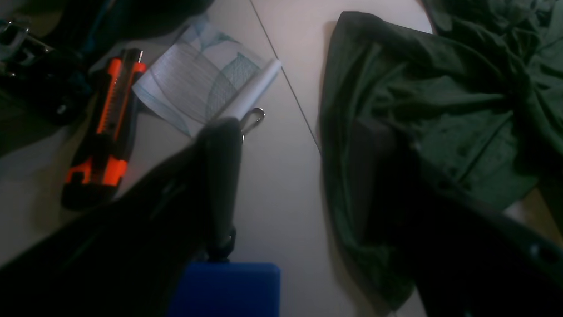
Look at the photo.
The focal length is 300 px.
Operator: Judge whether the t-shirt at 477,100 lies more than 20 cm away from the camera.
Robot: Yes
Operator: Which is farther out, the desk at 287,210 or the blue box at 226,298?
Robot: The desk
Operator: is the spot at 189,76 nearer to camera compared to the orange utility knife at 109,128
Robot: No
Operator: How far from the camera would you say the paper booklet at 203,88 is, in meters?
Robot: Approx. 0.322 m
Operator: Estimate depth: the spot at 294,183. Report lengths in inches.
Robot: Approx. 12.3 in
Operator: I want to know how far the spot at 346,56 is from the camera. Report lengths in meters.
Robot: Approx. 0.362 m
